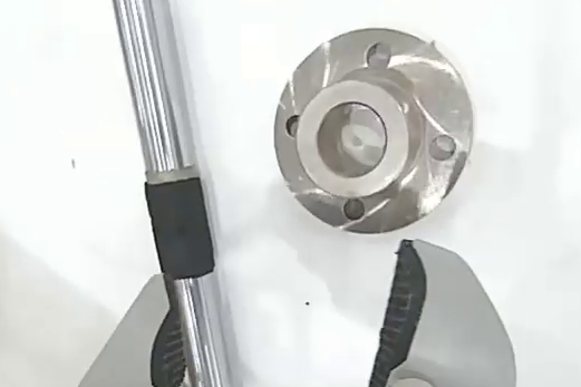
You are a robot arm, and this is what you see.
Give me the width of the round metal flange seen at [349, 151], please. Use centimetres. 5.6 centimetres
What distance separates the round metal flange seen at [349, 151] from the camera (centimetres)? 15.1 centimetres
